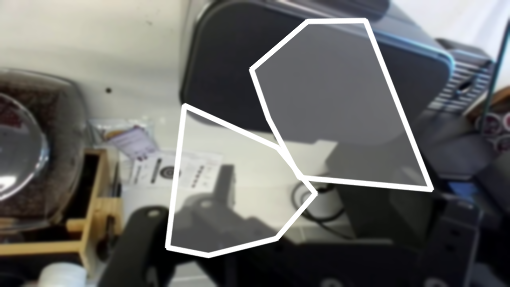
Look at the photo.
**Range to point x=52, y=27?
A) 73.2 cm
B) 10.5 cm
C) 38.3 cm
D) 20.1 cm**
C

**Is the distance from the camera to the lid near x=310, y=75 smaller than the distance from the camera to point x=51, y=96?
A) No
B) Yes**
B

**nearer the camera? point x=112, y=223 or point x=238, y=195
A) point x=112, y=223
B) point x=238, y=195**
A

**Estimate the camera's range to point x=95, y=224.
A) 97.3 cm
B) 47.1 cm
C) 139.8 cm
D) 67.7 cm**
B

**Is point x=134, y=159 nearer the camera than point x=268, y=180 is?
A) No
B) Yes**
B

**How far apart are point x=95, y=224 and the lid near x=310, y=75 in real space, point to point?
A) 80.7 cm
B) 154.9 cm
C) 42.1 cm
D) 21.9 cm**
C

